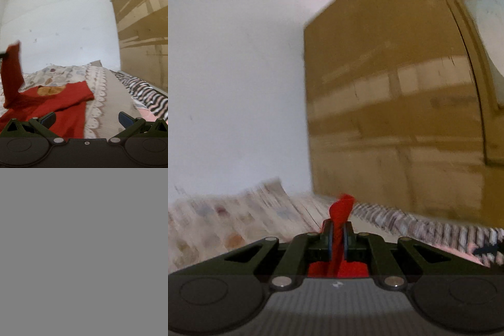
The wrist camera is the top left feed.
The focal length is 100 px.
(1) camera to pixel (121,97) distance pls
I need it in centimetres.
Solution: 38.8 cm
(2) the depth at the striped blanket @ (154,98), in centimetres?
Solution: 33.8 cm
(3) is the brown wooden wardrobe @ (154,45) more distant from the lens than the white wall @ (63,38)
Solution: No
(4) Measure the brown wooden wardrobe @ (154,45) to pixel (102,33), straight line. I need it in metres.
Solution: 0.978 m
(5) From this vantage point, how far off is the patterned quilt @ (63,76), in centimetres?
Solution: 66.1 cm
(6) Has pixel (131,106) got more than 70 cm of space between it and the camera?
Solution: No
